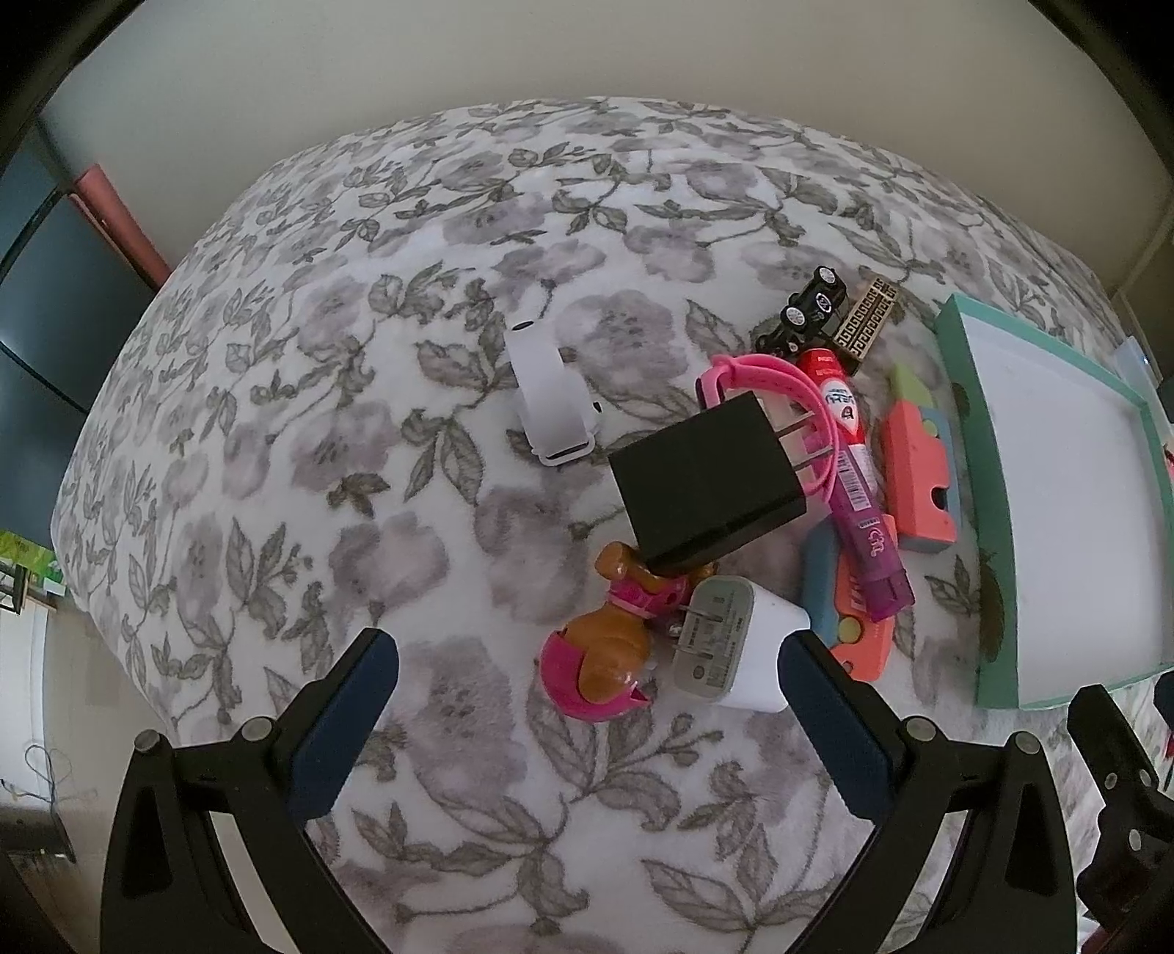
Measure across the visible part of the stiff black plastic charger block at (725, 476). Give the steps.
Physical span ≈ 5.0 cm
Endpoints: (630, 521), (783, 450)
Span in pixels = √((783 − 630)² + (521 − 450)²) = 169 px
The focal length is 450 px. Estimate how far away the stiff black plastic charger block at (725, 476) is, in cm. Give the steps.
Distance = focal length × physical span ÷ span in pixels = 450 × 5.0 ÷ 169 = 13.3 cm
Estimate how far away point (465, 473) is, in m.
0.204
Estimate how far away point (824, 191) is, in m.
0.242
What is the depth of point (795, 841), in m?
0.133
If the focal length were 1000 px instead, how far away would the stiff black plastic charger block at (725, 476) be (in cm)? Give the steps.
Distance = focal length × physical span ÷ span in pixels = 1000 × 5.0 ÷ 169 = 29.6 cm
